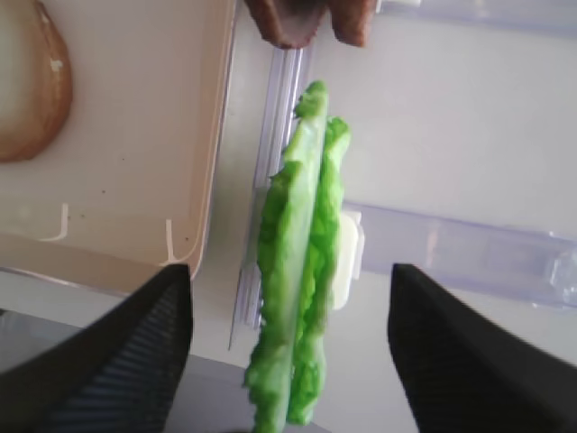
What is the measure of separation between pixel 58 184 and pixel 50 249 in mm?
37

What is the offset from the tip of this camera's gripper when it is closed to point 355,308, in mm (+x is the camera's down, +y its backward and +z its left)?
(31, -113, -35)

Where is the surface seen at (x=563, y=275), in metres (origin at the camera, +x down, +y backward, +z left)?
(0.036, -0.217, -0.133)

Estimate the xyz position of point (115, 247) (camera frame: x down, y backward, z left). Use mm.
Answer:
(25, -247, 98)

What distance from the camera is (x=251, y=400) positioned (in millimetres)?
112

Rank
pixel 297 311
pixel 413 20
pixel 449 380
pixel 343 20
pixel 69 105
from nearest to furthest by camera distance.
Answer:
pixel 449 380 < pixel 297 311 < pixel 343 20 < pixel 413 20 < pixel 69 105

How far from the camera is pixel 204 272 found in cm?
24.5

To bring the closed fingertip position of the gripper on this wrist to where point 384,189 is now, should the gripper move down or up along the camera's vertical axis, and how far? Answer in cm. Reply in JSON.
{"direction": "up", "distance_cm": 3.2}

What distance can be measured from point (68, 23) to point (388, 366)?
0.249 meters

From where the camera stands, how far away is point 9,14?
221 millimetres

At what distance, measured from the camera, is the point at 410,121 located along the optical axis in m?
0.218

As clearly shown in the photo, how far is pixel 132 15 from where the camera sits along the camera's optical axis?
0.751ft

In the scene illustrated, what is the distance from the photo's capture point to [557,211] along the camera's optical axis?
0.702ft

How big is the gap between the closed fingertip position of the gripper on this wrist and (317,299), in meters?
0.010

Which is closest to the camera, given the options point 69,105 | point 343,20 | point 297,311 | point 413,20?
point 297,311

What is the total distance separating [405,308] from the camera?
0.350 feet

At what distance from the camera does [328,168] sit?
0.143 metres

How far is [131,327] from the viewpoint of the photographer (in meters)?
0.085

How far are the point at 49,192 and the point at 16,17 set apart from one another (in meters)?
0.091

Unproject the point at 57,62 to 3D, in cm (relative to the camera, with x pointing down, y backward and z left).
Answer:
(-7.1, -22.4, 11.8)

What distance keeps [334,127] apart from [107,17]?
0.150m

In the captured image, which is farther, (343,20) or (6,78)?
(6,78)

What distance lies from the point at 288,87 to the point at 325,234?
117 mm

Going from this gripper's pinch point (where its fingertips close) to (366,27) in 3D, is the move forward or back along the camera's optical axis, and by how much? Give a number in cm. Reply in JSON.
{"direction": "forward", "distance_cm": 2.6}

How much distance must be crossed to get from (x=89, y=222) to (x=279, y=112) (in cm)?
12.3

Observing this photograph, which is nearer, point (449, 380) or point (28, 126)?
point (449, 380)
